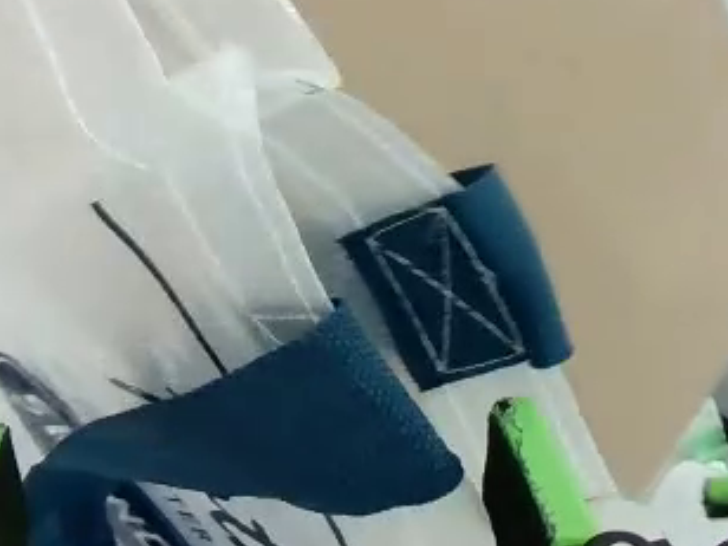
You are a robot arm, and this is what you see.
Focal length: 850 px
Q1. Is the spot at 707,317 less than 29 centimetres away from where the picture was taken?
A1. nope

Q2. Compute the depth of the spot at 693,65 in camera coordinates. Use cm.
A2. 59.9

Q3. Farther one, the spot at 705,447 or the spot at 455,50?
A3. spot at 705,447

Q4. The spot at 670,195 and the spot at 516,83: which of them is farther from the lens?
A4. spot at 670,195

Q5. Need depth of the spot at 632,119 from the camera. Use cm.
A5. 55.1

